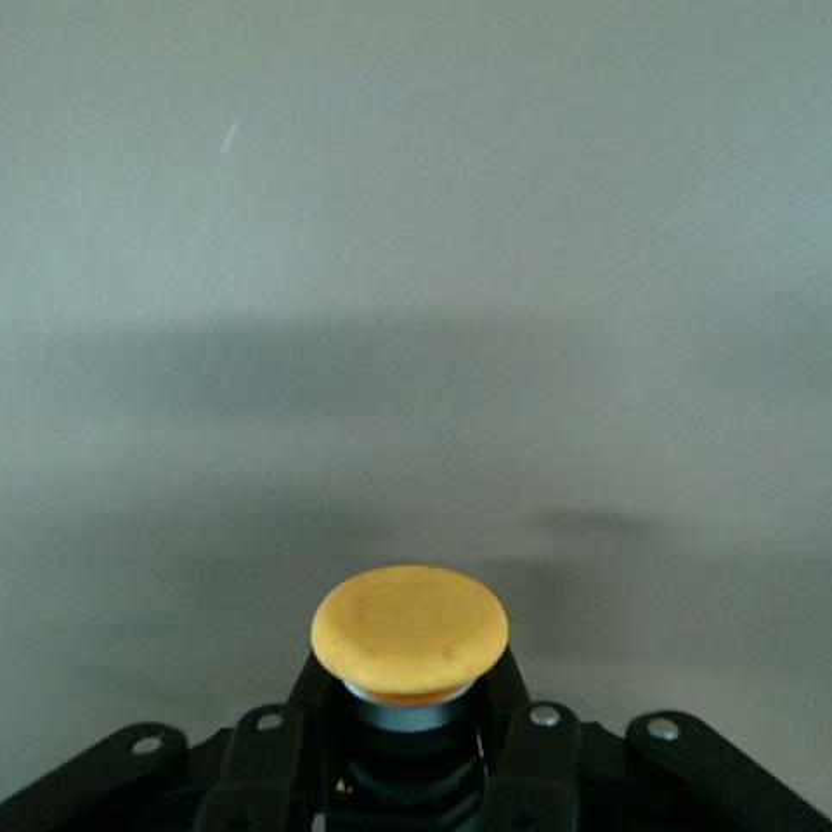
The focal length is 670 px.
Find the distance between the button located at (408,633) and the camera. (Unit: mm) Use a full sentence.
The camera is separated from the button located at (408,633) by 132mm.
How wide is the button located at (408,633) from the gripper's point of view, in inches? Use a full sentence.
The width across the button located at (408,633) works out to 1.5in.
